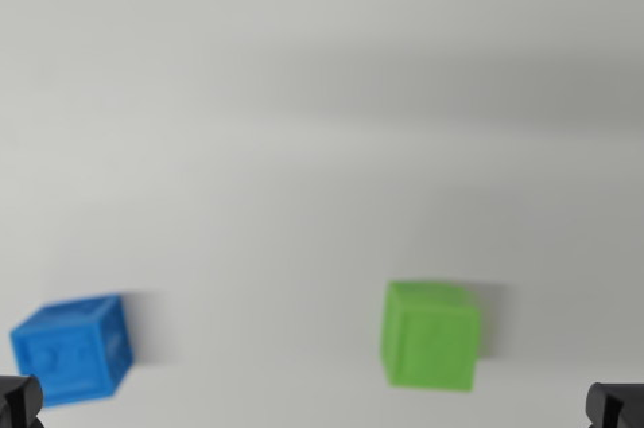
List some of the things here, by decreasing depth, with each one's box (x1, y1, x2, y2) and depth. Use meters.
- green cube: [381, 281, 481, 390]; 0.429 m
- blue cube: [11, 295, 133, 406]; 0.416 m

